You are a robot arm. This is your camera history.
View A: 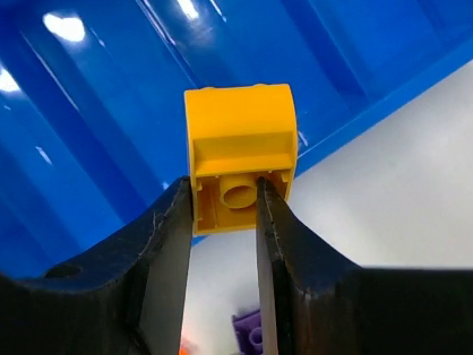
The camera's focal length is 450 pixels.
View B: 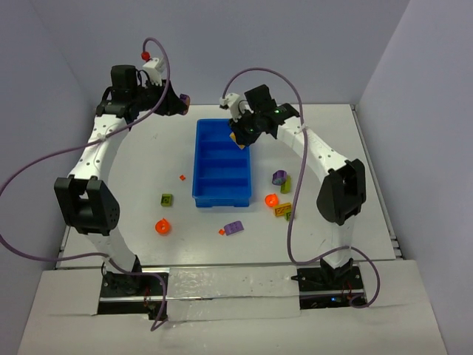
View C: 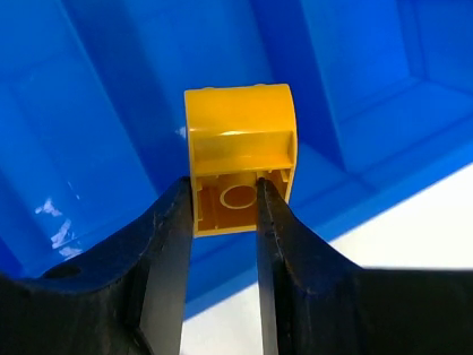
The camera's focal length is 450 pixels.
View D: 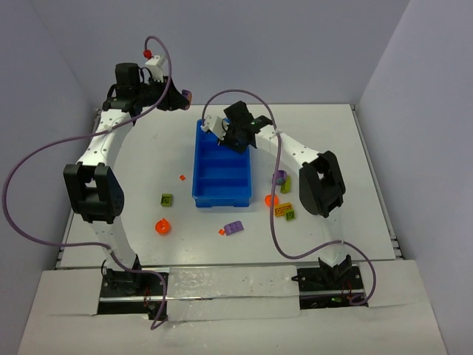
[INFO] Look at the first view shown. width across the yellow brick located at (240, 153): 32mm
